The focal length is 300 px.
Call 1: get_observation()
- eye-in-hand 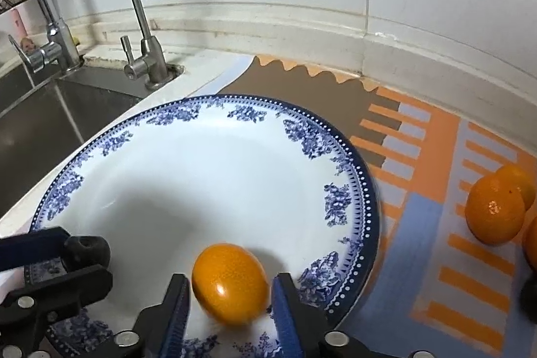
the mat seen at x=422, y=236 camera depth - 14.4 centimetres.
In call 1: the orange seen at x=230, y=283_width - 3.0 centimetres.
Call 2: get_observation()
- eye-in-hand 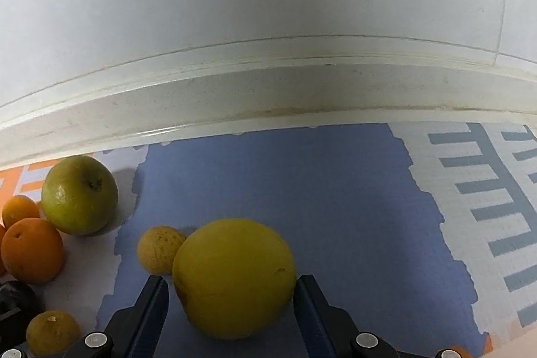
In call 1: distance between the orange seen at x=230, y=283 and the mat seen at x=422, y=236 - 11.2 centimetres.
